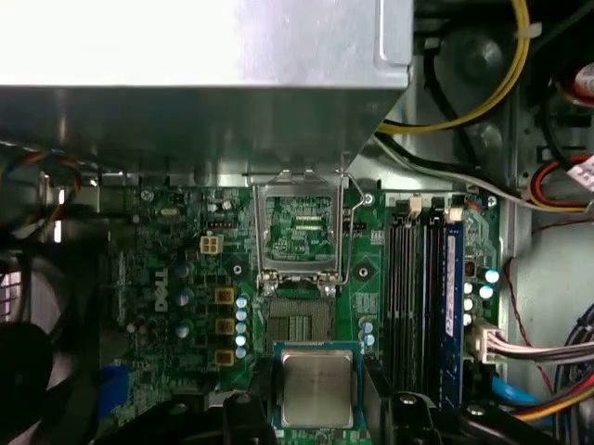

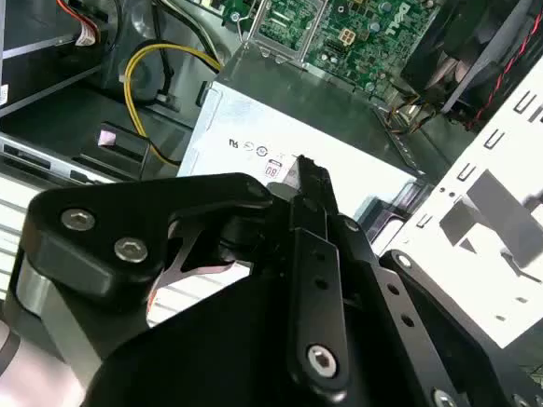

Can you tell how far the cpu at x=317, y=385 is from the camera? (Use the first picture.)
approx. 6.0in
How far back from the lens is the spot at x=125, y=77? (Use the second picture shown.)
approx. 10.6in
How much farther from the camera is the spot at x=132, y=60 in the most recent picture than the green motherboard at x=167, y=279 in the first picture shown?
1.9in
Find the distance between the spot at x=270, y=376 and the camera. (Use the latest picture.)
approx. 2.6in
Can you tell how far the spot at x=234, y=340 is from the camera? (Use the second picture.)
approx. 2.8in
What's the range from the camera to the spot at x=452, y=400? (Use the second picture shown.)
approx. 2.5in
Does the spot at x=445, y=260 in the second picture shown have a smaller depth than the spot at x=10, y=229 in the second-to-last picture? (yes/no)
no
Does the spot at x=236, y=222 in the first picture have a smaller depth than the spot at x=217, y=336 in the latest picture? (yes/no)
no
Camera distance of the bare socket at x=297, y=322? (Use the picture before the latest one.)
approx. 8.6in
